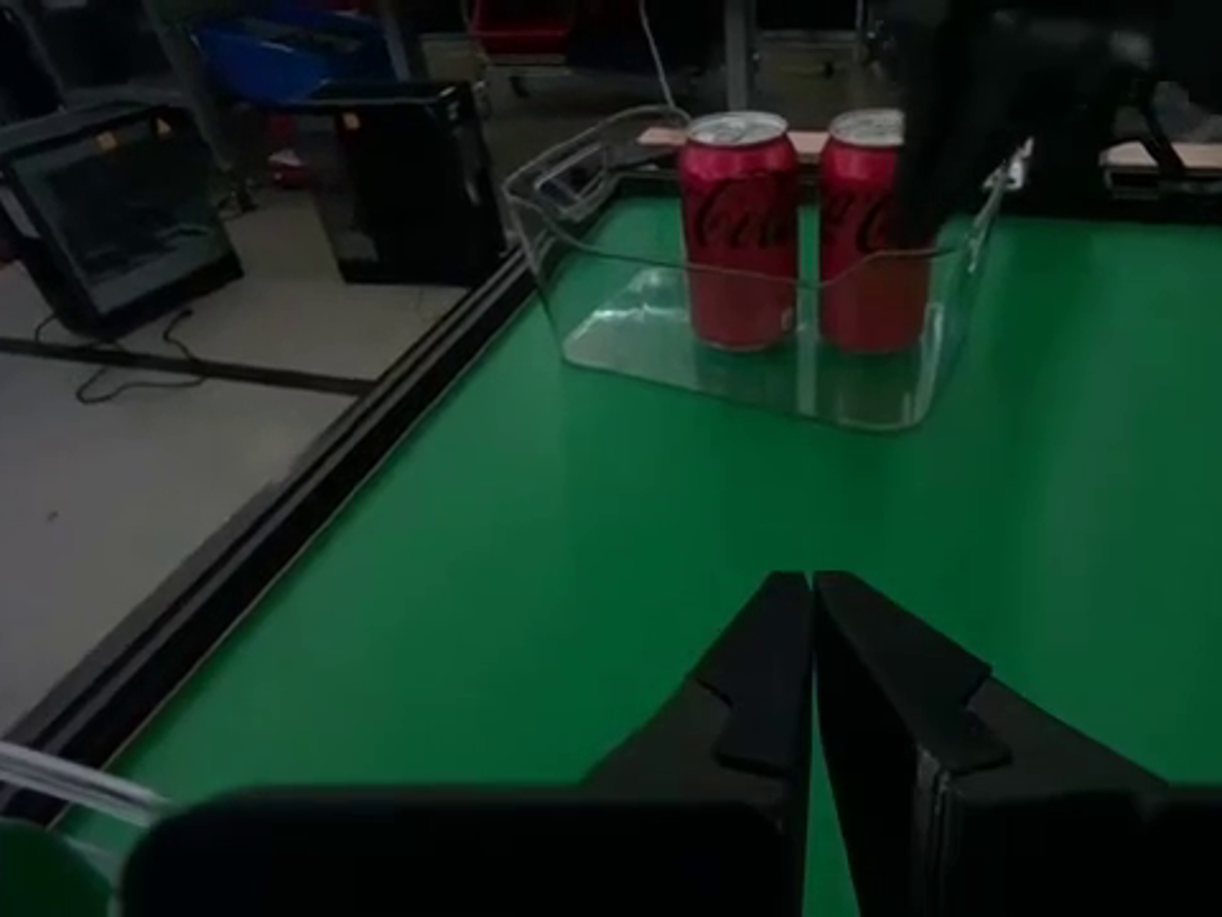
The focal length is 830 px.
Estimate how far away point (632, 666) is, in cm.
33.0
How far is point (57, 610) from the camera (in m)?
1.572
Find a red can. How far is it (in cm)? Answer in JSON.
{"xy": [739, 179], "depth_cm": 43.1}
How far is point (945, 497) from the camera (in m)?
0.396
